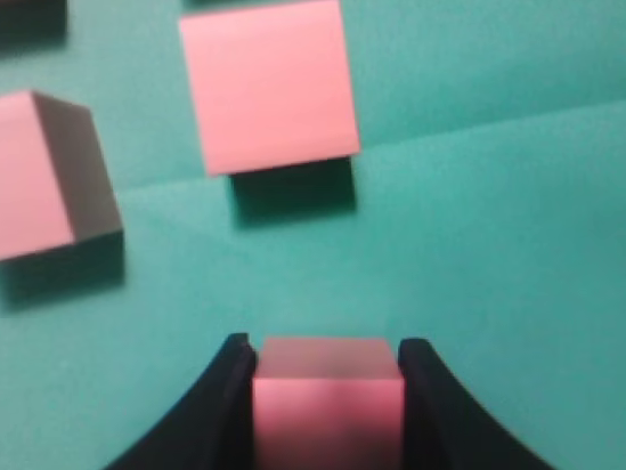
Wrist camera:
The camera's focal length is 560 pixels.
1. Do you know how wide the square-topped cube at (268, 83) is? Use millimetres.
Roughly 29 millimetres.
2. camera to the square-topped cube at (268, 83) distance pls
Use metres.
I'd estimate 0.105 metres.
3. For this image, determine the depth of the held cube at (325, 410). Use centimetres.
About 10.7 centimetres from the camera.
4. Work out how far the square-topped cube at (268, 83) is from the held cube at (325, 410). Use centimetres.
It's about 6.3 centimetres.
